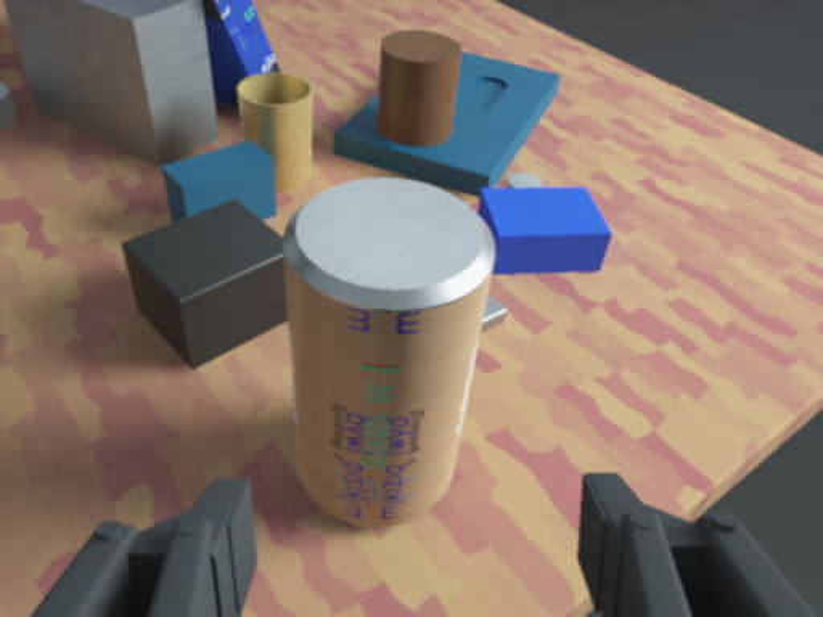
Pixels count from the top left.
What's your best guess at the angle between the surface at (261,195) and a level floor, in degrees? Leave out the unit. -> 90
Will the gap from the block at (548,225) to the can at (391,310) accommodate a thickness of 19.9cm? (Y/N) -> N
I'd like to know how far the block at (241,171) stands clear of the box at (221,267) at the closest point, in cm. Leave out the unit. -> 3.0
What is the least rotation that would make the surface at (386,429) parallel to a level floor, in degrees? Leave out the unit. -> 90
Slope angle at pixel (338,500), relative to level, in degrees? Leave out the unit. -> 90
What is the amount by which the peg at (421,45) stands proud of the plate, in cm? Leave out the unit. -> 5.8
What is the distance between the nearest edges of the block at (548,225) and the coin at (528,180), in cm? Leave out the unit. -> 3.5
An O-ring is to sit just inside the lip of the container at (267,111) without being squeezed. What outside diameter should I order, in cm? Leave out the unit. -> 4.2
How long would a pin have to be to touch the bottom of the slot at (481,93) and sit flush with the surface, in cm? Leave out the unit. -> 0.4
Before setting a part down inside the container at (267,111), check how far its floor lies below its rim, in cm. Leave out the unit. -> 5.7
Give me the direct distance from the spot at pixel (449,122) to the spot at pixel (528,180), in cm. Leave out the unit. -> 6.5
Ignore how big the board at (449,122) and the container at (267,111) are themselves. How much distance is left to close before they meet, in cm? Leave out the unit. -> 2.5
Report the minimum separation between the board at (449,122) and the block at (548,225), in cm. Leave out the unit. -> 2.8
